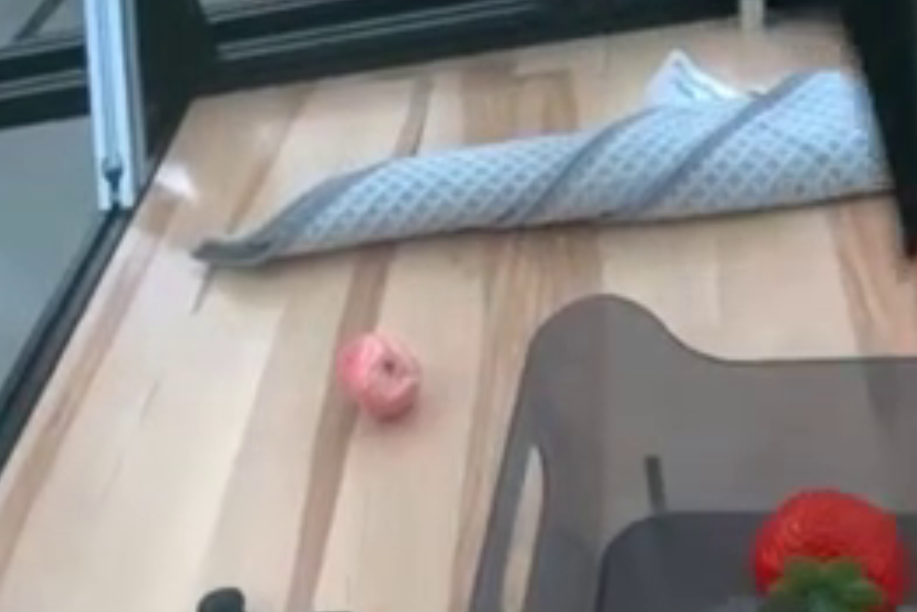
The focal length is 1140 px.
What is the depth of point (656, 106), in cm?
49.3
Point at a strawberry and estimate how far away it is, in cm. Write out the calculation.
Position in the image: (824, 554)
Opposite edges: (764, 529), (908, 583)
Size in the image = √((908 - 764)² + (583 - 529)²) = 154 px
Actual size ≈ 3.8 cm
Depth = focal length × actual size / size in the image = 1140 × 3.8 / 154 = 28.1 cm
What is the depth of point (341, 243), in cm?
48.3
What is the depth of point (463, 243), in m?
0.478
